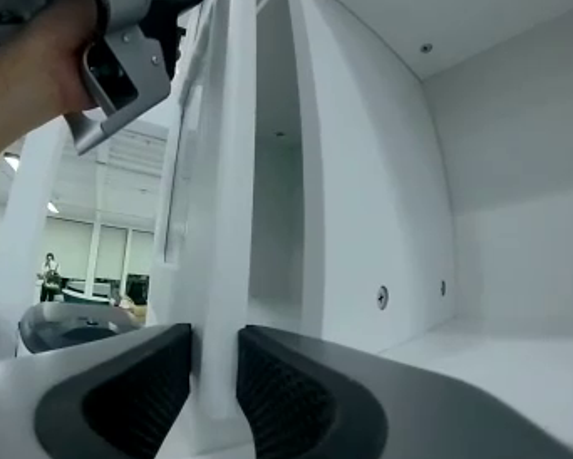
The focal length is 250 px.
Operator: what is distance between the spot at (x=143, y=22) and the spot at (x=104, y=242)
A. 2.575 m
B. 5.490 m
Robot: B. 5.490 m
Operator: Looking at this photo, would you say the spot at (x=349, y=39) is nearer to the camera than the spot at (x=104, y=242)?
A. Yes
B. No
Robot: A. Yes
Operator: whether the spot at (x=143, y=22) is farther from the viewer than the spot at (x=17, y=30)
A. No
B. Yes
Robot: B. Yes
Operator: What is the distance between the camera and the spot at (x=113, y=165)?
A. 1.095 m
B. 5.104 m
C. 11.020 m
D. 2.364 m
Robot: D. 2.364 m
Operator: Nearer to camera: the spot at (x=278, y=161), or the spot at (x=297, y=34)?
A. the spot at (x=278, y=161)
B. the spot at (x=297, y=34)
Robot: B. the spot at (x=297, y=34)
